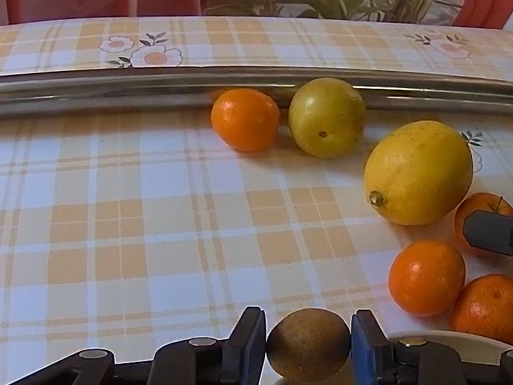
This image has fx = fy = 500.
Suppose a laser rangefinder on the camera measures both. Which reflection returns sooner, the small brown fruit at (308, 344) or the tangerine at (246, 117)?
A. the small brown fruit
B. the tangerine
A

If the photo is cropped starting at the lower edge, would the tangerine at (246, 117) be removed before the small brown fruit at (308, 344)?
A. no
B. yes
A

